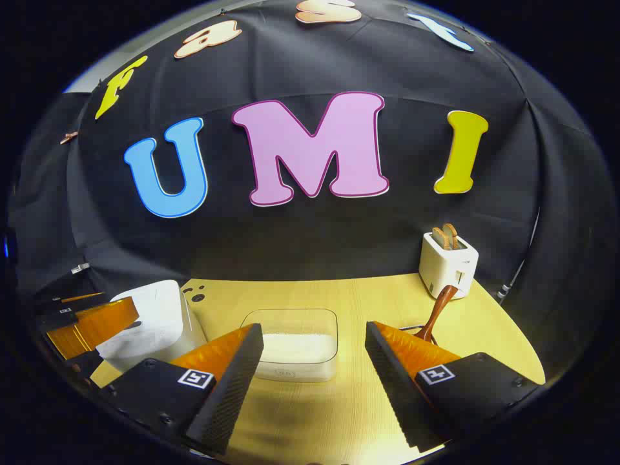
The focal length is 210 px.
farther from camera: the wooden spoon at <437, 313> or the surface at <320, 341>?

surface at <320, 341>

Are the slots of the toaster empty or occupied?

Occupied

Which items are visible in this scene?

The scene contains large colourful letters on a black cloth, a toaster, a clear container, a white container, a brown utensil, a table and the gripper's fingers.

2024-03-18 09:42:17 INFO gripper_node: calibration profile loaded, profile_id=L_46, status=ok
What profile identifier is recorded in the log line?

L_46

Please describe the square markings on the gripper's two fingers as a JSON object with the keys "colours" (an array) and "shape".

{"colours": ["black", "white"], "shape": "square"}

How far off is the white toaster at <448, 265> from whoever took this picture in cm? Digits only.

45.2

